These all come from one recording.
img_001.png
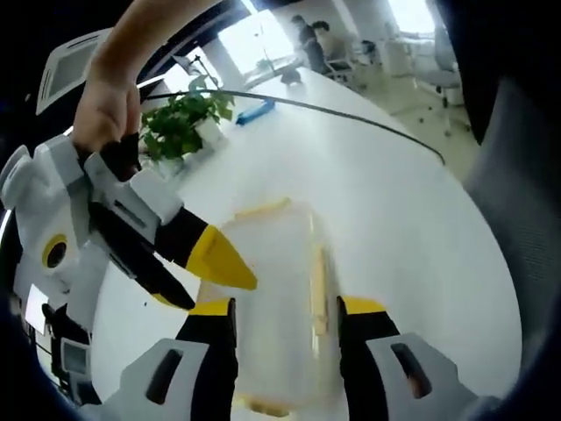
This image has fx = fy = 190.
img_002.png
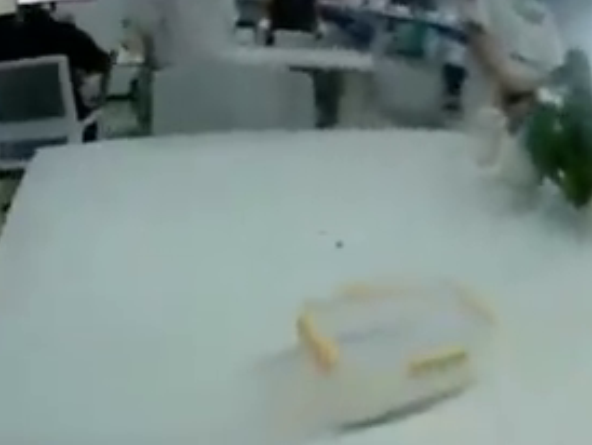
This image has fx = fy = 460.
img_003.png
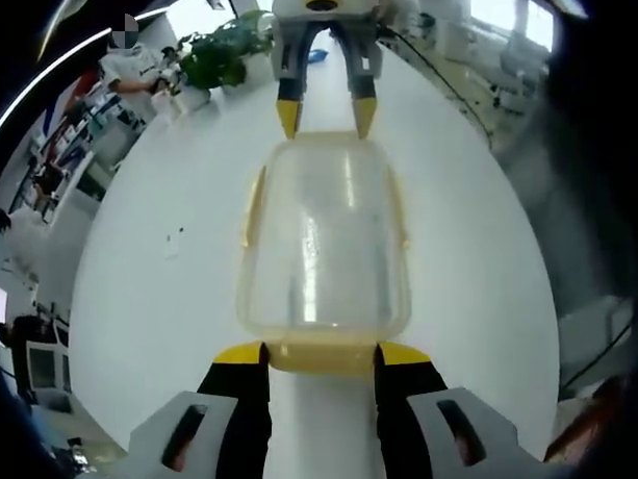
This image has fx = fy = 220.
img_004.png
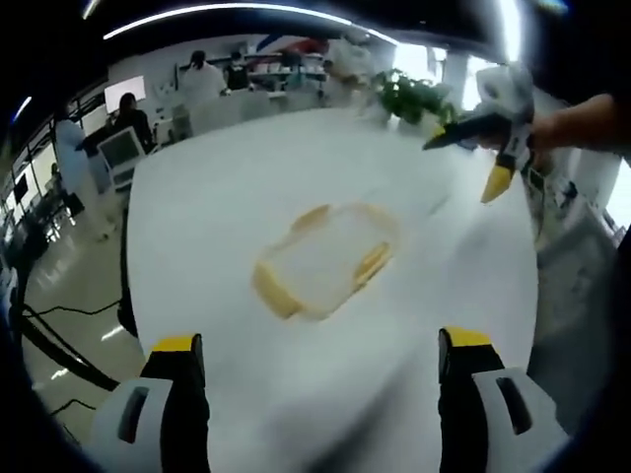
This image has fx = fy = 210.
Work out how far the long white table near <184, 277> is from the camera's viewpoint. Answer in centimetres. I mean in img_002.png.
55

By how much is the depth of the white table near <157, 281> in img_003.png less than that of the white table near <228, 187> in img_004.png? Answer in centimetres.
7

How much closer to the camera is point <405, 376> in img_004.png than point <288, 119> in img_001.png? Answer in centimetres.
35

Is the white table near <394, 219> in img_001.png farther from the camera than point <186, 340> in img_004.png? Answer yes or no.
yes

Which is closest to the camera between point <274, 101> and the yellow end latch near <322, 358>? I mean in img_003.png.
yellow end latch near <322, 358>

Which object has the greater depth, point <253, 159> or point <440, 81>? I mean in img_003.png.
point <440, 81>

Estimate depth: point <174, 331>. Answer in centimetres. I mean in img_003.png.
26

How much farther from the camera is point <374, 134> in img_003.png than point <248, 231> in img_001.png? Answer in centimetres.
8

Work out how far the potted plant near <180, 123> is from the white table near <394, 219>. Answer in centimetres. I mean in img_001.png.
60

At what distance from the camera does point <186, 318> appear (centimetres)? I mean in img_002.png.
48

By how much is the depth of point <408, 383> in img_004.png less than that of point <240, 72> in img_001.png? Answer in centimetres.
311

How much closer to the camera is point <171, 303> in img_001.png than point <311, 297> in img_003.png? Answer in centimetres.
6

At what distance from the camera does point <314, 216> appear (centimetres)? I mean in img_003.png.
22

